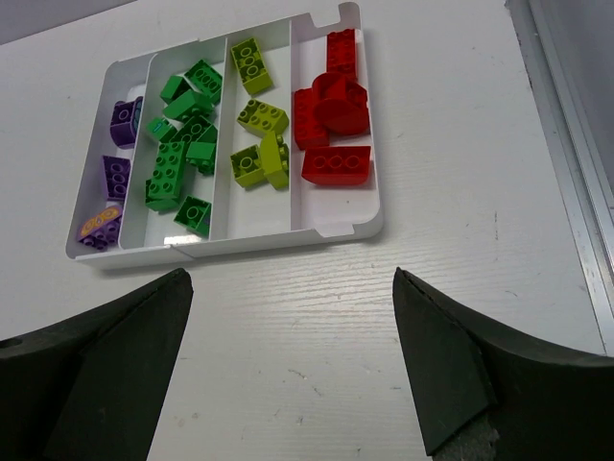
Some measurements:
In 3D, how far are the fingertips from the red lego at <343, 165> in centimetres?
22.4
Please report the distance between the lens and the white tray at <261, 218>. (Unit: centimetres)
38.3
how far ahead along the gripper direction is the purple lego at <127, 112>
(Unit: centimetres)
30.6
